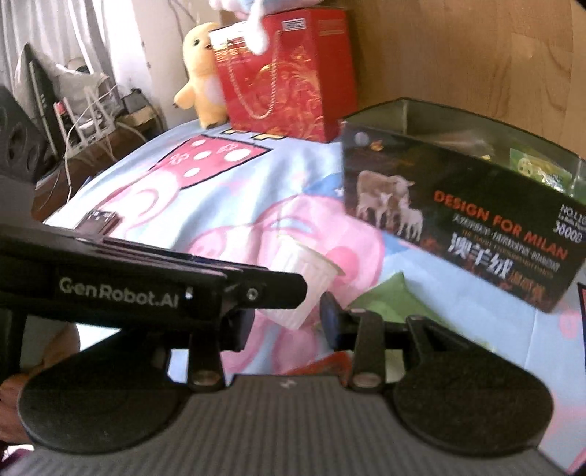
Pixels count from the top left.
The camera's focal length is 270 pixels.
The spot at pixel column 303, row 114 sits 0.357 meters from the camera.
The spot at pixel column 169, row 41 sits 0.530 meters from the camera.
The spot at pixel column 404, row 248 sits 0.191 meters from the camera.
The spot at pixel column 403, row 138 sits 0.153 meters from the camera.
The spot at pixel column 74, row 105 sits 0.515 meters from the camera.
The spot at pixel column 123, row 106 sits 0.587 meters from the camera.
